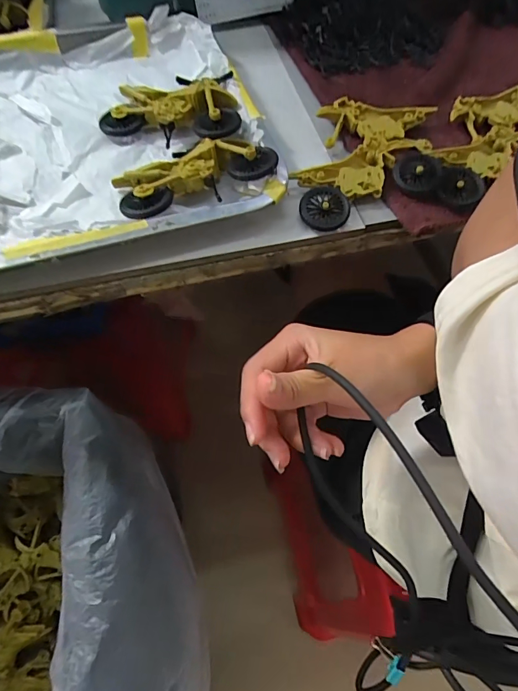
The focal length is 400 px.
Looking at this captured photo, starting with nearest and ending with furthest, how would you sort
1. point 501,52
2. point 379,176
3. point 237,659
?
point 379,176
point 501,52
point 237,659

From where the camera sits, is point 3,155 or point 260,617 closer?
point 3,155

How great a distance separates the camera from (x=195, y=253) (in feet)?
0.966

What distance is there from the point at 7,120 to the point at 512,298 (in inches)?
16.16

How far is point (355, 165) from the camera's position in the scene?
32.9cm

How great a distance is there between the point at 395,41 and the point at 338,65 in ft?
0.241

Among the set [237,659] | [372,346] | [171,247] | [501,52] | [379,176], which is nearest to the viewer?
[372,346]

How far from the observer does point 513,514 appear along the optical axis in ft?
0.584

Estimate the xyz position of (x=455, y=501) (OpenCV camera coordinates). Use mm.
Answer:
(152, 121, 312)

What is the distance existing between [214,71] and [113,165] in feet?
0.418

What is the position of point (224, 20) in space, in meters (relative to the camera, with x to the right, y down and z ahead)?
(-0.037, -0.352, 0.437)

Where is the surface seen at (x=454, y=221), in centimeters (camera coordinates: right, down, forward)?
(15.5, -9.9, 32.0)

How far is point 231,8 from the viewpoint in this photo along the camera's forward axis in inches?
16.92

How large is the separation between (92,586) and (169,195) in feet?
0.929

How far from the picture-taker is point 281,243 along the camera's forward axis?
0.305 metres

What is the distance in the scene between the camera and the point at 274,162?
0.299m

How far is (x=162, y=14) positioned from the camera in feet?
1.286

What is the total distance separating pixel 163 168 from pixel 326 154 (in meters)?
0.145

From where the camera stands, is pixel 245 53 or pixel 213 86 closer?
pixel 213 86

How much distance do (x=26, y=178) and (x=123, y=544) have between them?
0.961 ft

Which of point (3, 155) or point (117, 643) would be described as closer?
point (117, 643)

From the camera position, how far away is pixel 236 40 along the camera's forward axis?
43.2cm

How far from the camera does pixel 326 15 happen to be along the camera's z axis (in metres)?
0.416
